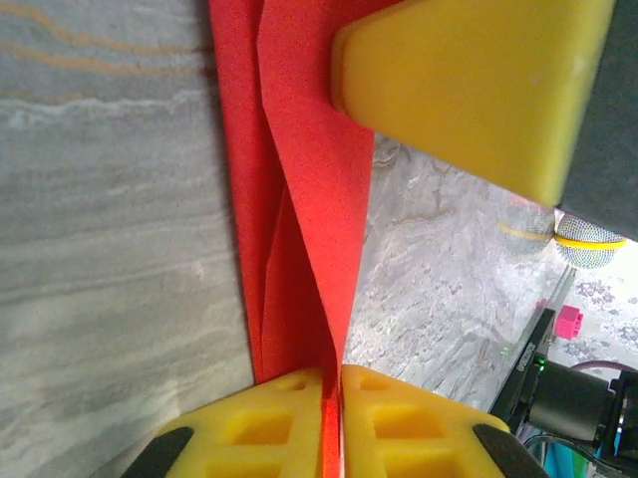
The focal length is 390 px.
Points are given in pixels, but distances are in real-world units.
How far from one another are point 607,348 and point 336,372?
0.700m

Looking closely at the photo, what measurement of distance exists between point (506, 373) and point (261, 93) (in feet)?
1.082

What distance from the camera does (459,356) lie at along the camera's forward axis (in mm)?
198

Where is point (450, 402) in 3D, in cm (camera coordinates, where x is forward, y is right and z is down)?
(7.0, 2.3, 3.0)

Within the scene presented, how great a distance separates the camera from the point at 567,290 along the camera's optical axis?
52.1 centimetres

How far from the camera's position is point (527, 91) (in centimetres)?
5.3

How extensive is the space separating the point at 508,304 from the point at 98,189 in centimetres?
27.0

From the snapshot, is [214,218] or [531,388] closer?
[214,218]

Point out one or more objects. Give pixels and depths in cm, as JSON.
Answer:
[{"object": "red paper", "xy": [309, 149], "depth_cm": 7.3}]

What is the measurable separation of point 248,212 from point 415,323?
9.5 centimetres

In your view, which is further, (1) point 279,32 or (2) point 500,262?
(2) point 500,262

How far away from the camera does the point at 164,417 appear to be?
6.6 centimetres

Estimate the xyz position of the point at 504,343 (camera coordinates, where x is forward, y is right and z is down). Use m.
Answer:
(0.283, 0.132, 0.075)

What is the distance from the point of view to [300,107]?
7.0 cm

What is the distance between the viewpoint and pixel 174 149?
0.058 metres

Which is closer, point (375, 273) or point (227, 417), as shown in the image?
point (227, 417)

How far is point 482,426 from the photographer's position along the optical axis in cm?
6.2

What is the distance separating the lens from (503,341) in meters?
0.277
